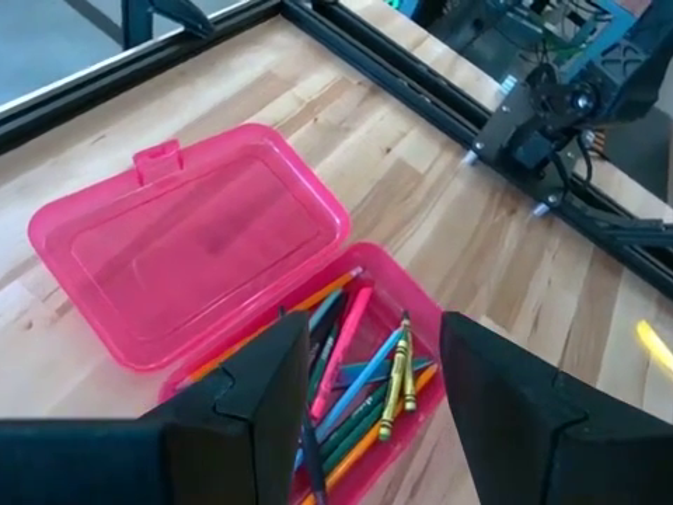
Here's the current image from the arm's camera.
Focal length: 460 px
please estimate depth for the spot at (445, 277)
Round it. Tell me briefly.

It's 45 centimeters away.

Depth to the spot at (66, 46), please. Round it. Tell me briefly.

About 152 centimeters from the camera.

need distance the spot at (124, 159) to the spot at (551, 152)
Round it. Tell me briefly.

I'd say 45 centimeters.

Compute the depth of the spot at (551, 152) in camera coordinates. Round it. Tell me briefly.

The camera is 52 centimeters from the spot at (551, 152).

the spot at (272, 361) or the spot at (84, 317) nearer to camera
Tell me briefly.

The spot at (272, 361) is in front.

Distance of the spot at (124, 159) from the lens? Round it. Tell me briefly.

The spot at (124, 159) sits about 40 centimeters away.

Tell me the distance from the viewpoint to the spot at (474, 171). Round it. Tell me briefly.

It's about 55 centimeters away.

